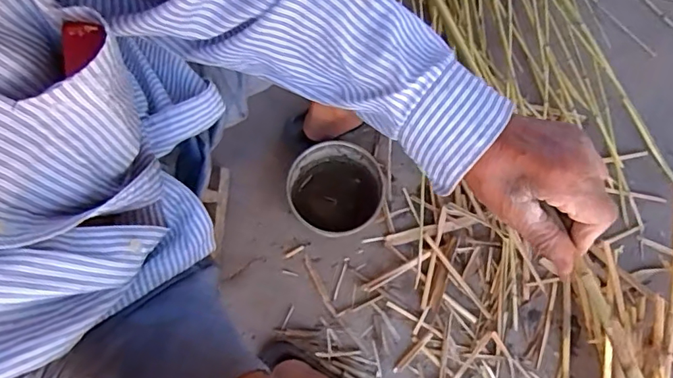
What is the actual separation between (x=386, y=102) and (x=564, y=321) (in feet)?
2.156

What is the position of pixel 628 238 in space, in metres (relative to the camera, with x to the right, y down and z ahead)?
(0.515, 0.088, 0.889)

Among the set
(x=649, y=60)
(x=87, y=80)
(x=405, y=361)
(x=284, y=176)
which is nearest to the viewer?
(x=87, y=80)

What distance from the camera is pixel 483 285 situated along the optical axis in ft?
2.846

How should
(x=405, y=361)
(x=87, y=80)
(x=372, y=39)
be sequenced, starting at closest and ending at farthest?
(x=87, y=80) → (x=372, y=39) → (x=405, y=361)

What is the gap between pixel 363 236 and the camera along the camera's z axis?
35.24 inches

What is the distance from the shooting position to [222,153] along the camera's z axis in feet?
2.999

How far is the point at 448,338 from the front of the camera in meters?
0.837

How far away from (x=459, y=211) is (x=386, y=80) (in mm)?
572

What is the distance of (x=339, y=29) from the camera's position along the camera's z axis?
13.80 inches

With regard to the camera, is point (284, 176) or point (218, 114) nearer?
point (218, 114)

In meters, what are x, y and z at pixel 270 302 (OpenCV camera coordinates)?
(-0.111, 0.193, 0.856)

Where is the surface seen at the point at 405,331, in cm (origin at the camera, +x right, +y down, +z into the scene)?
(11.5, 23.8, 84.1)

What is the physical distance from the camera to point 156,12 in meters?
0.336

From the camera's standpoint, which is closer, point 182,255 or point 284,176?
point 182,255

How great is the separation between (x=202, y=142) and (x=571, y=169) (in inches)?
14.59

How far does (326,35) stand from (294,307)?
0.591 m

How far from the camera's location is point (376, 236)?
0.893 metres

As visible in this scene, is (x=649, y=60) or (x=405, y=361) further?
(x=649, y=60)

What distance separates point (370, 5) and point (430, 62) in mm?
58

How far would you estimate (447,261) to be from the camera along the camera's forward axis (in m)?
0.857

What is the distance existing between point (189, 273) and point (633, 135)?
83.2cm

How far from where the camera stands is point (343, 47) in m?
0.354
